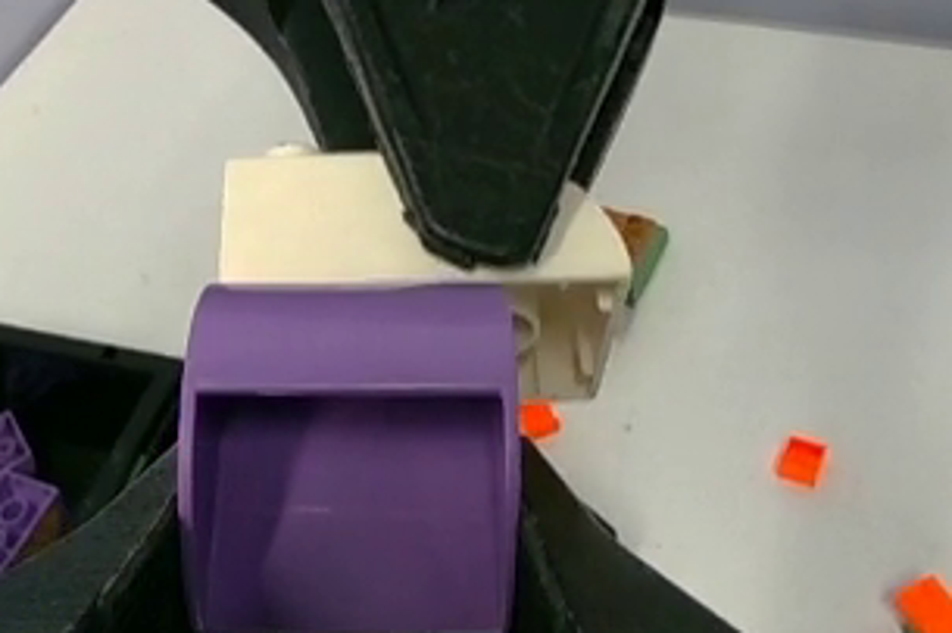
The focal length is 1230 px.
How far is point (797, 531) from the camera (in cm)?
48.5
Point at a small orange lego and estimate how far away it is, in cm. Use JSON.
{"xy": [800, 463], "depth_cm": 50.0}
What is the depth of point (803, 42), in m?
0.670
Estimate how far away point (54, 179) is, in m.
0.703
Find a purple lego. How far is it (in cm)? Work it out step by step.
Pixel: (348, 416)
Edge pixels: (179, 492), (519, 492)
Size in pixels = 519 - 179 = 340 px
Physical size ≈ 3.2 cm
Depth = focal length × physical size / size in pixels = 1230 × 3.2 / 340 = 11.6 cm
